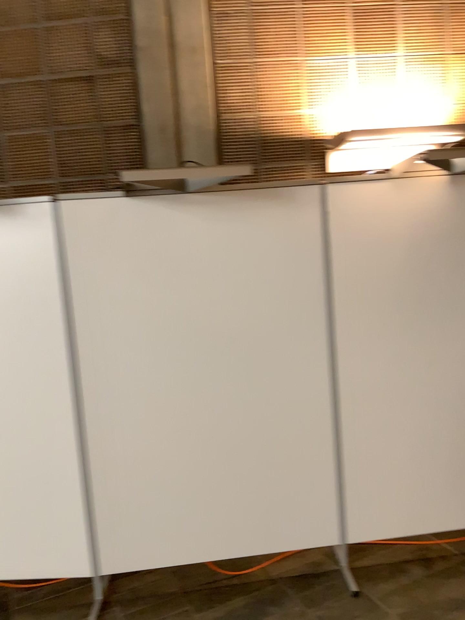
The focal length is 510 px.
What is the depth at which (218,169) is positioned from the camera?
214 centimetres

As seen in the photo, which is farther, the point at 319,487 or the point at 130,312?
the point at 319,487

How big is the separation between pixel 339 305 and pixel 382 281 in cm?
24

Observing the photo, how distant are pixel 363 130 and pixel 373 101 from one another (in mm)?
369

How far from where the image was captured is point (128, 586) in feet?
8.52

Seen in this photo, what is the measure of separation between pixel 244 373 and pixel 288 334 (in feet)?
0.92

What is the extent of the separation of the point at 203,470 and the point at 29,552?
957mm

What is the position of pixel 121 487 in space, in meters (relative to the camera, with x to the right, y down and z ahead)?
(-0.53, 0.89, 2.48)

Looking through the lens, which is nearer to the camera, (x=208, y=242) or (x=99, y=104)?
(x=208, y=242)

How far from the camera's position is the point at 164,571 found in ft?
8.73

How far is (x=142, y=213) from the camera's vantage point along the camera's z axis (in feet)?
7.77

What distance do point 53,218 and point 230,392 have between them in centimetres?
116

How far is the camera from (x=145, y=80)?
258 cm

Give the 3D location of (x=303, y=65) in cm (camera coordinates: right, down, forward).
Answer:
(36, -121, 261)

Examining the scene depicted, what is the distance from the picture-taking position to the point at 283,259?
8.02 ft

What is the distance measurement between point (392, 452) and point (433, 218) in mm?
1183

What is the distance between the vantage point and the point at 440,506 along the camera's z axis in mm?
2633

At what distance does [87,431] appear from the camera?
96.1 inches

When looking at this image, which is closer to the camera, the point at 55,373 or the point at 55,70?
the point at 55,373

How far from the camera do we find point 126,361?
242cm

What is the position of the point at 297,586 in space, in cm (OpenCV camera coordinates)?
(33, 139, 253)
